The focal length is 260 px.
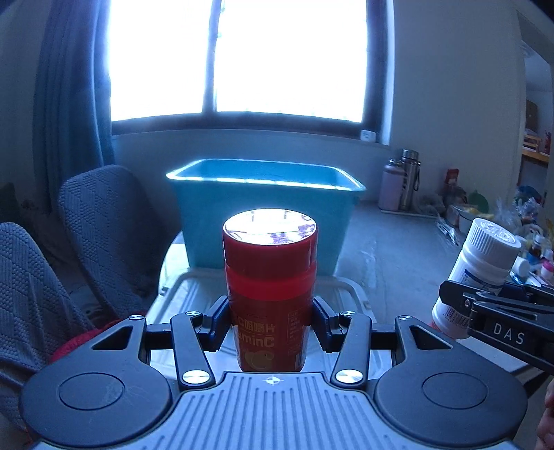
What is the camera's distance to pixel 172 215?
1.01 m

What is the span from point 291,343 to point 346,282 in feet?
1.06

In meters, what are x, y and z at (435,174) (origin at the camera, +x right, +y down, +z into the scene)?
(0.674, -0.279, 0.921)

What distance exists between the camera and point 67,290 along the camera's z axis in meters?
0.78

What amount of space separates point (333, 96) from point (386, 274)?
0.84 meters

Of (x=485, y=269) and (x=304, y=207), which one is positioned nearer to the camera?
(x=485, y=269)

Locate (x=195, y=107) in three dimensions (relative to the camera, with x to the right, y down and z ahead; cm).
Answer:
(-33.7, -56.6, 96.3)

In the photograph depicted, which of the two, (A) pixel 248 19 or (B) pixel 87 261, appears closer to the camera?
(B) pixel 87 261

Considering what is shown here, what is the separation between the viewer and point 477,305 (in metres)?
0.13

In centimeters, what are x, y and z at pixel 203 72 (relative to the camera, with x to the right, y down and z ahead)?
(-30.1, -70.5, 89.6)

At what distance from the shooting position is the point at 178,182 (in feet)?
1.19

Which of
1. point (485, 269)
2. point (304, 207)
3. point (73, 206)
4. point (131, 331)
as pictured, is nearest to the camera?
point (131, 331)

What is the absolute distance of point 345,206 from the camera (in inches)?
15.08

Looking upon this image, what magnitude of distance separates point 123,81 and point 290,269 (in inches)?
51.10

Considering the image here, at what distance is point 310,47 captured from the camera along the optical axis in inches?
34.46

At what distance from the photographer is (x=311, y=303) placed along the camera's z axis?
0.394 feet

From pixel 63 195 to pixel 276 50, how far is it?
96.6 centimetres

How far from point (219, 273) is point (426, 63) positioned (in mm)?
1086

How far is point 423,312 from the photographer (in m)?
0.38

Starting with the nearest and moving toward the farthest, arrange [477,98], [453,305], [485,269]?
[485,269], [453,305], [477,98]

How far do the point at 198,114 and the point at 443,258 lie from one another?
3.365 feet

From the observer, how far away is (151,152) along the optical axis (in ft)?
2.99
